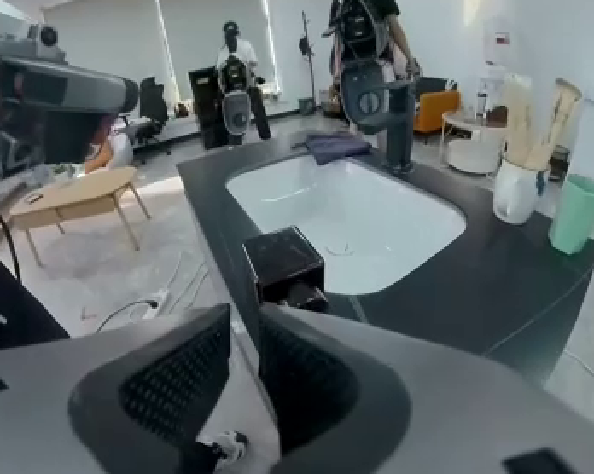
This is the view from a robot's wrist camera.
the spot at pixel (282,234) depth estimate (m): 0.3
farther from camera (the spot at pixel (115,14) vs the spot at pixel (45,232)): spot at pixel (115,14)
the spot at pixel (152,207) camera range (m): 1.9
depth at the spot at pixel (111,46) (m): 2.1
estimated depth of the spot at pixel (79,103) (m): 0.1
